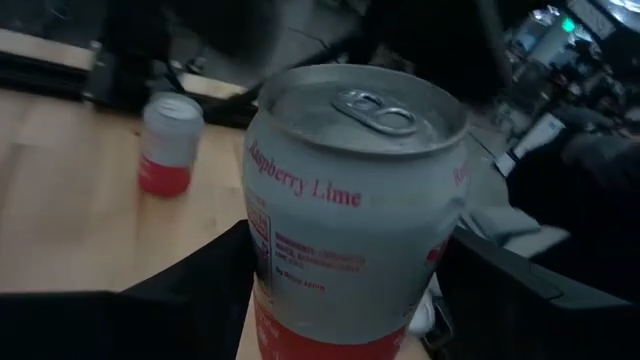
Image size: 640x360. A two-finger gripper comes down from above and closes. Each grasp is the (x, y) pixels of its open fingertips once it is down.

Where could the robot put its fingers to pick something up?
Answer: [[131, 120], [210, 135]]

